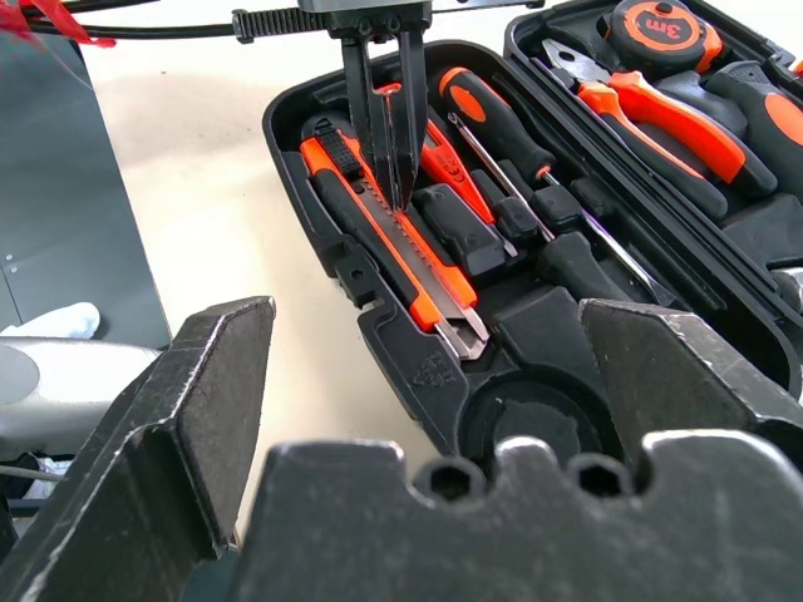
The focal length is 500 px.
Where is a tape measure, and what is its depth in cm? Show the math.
Pixel: (659, 38)
Edges: (607, 38), (719, 38)
Span in the image = 719 - 607 = 112 px
Actual span ~ 6.3 cm
Distance from the camera = focal length * actual span / span in the image = 500 * 6.3 / 112 = 28.1 cm
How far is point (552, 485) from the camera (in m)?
0.048
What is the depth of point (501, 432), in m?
0.177
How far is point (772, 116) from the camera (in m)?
0.248
